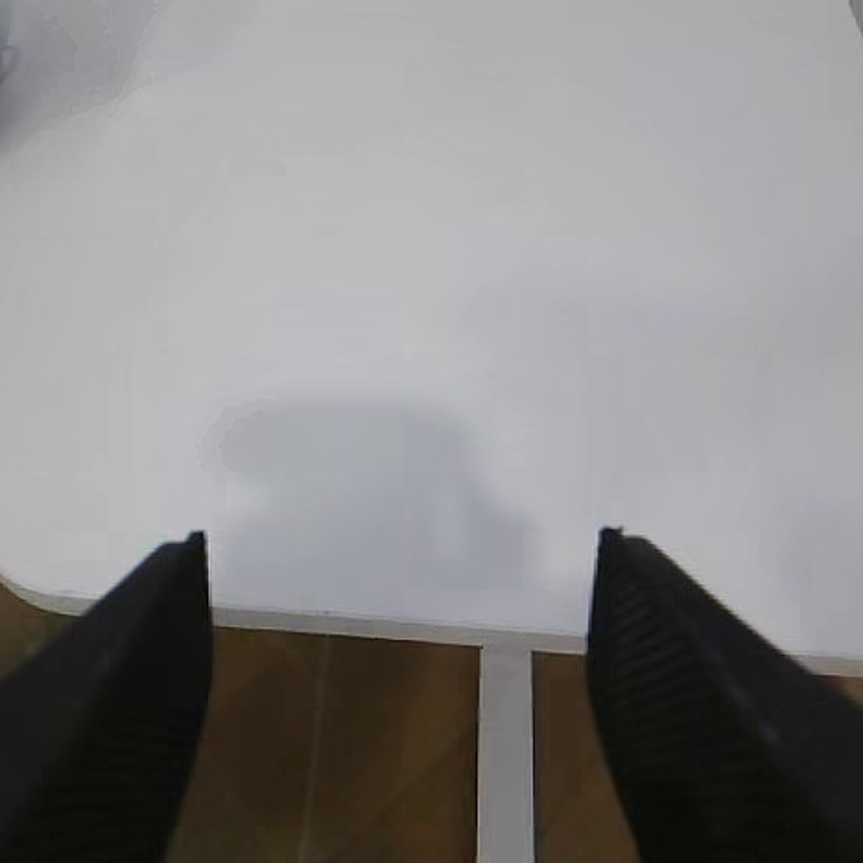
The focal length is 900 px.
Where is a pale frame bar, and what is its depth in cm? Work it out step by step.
Location: (506, 766)
Endpoints: (478, 765), (533, 765)
Span in the image = 533 − 478 = 55 px
Real span ≈ 6.0 cm
Distance = focal length × real span ÷ span in the image = 900 × 6.0 ÷ 55 = 98.2 cm
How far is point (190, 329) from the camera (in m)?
0.396
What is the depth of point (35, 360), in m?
0.381
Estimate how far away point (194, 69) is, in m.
0.499
